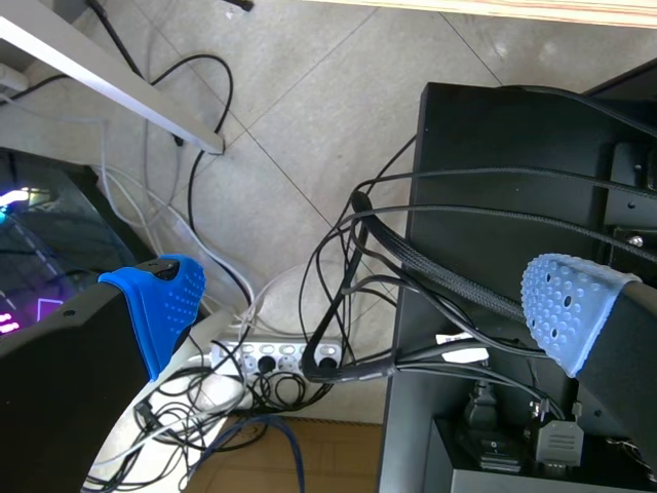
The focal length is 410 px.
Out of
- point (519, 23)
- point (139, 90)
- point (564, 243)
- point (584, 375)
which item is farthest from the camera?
point (519, 23)

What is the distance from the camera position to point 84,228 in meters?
0.767

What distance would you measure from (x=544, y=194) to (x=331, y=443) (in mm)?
631

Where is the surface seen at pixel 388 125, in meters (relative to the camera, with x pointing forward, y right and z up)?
(0.826, 0.116, 0.265)

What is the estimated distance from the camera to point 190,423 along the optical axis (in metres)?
0.842

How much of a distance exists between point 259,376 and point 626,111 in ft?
2.458

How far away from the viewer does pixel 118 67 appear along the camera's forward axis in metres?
0.438

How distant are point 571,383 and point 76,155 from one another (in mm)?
973

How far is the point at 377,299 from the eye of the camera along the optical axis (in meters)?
0.857

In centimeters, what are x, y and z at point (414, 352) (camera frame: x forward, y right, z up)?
(34.6, 7.1, -8.4)

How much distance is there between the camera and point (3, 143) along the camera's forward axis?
0.868 meters

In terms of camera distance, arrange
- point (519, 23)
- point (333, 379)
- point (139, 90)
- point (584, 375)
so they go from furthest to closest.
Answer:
point (519, 23)
point (139, 90)
point (333, 379)
point (584, 375)

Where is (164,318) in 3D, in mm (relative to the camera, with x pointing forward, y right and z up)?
(97, -40, -15)

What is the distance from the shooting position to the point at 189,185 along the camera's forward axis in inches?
33.73

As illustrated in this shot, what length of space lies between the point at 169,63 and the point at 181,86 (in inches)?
2.11

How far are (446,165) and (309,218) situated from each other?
52.9 centimetres

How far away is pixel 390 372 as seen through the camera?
1.132 feet

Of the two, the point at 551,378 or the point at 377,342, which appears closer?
the point at 551,378

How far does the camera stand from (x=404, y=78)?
81.6cm

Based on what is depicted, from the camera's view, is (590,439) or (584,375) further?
(590,439)

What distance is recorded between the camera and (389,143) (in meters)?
0.829

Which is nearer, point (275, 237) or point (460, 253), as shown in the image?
point (460, 253)

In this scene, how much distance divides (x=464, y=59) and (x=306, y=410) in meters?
0.801
